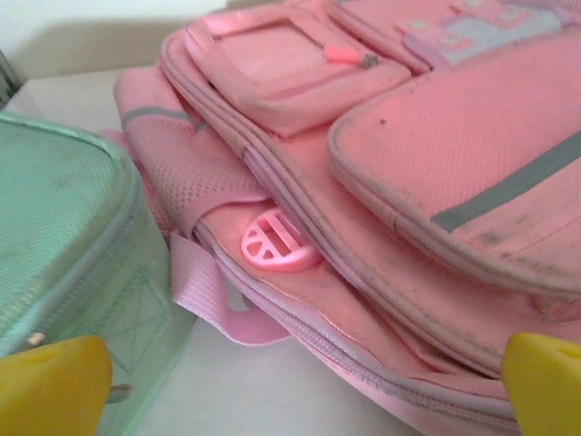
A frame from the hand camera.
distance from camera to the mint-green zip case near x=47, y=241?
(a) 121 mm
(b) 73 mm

(a) 121 mm

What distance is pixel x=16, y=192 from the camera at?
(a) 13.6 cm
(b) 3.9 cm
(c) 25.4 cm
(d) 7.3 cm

(a) 13.6 cm

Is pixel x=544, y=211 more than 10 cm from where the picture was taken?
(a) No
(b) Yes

(b) Yes

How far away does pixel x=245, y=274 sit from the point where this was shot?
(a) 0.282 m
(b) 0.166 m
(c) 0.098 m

(b) 0.166 m

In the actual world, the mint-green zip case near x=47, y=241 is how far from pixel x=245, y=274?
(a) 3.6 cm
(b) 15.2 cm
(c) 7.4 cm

(c) 7.4 cm

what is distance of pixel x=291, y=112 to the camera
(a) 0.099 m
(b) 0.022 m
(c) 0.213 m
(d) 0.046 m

(c) 0.213 m

